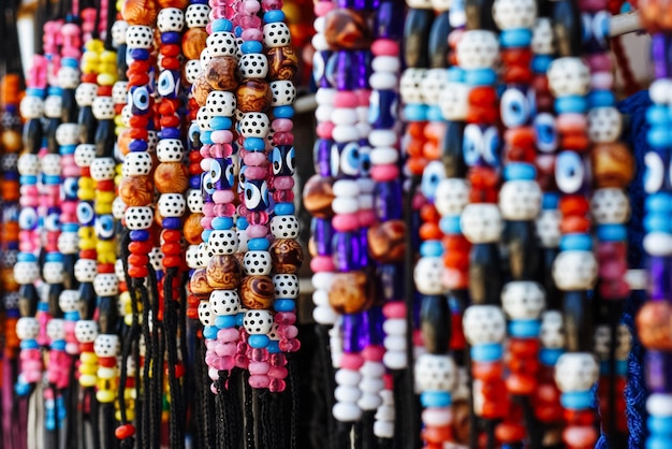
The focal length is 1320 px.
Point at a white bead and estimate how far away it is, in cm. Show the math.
Position in the image: (574, 270)
Edges: (553, 273), (596, 268)
Size in pixels = sqrt((596 - 553)^2 + (273 - 268)^2) = 43 px
True size: about 1.0 cm
Distance = focal length * true size / size in pixels = 1320 * 1.0 / 43 = 30.7 cm
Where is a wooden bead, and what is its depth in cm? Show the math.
Position in the image: (347, 29)
Edges: (324, 18), (370, 40)
Size in pixels = sqrt((370 - 324)^2 + (40 - 18)^2) = 51 px
True size: about 1.3 cm
Distance = focal length * true size / size in pixels = 1320 * 1.3 / 51 = 33.6 cm
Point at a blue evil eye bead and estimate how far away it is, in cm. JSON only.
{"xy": [569, 172], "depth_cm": 31.6}
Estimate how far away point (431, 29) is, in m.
0.336
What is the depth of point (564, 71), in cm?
31.4
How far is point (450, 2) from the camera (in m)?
0.330
